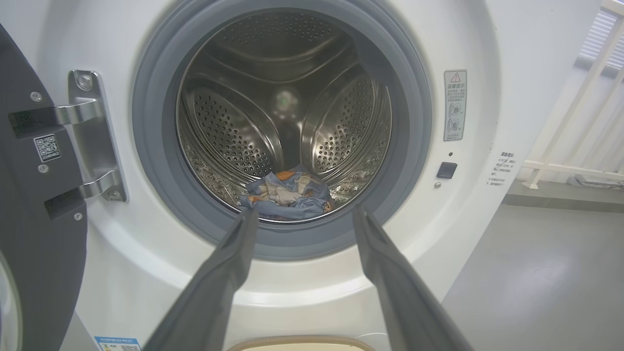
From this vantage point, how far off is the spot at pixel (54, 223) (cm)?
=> 19.6
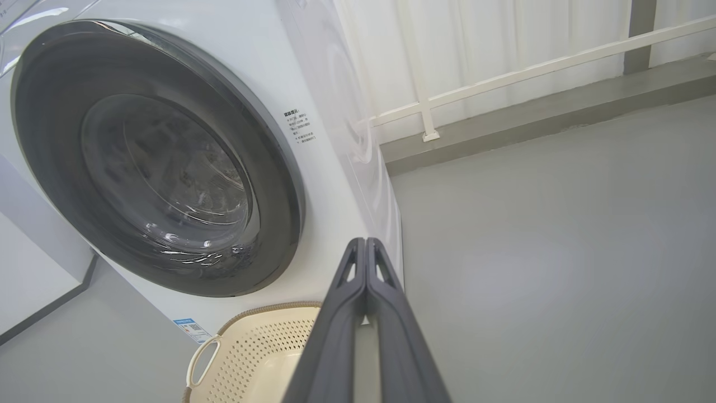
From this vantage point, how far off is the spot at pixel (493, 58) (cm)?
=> 112.4
